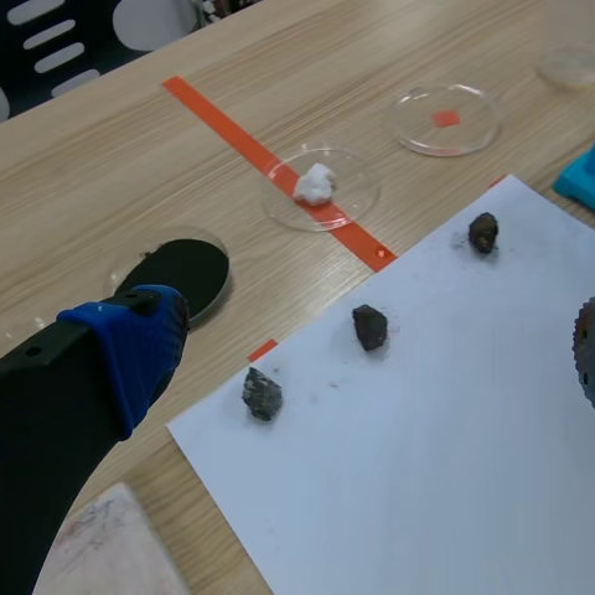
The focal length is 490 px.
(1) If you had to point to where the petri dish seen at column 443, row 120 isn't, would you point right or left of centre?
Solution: left
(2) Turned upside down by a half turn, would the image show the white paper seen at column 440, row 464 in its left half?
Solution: yes
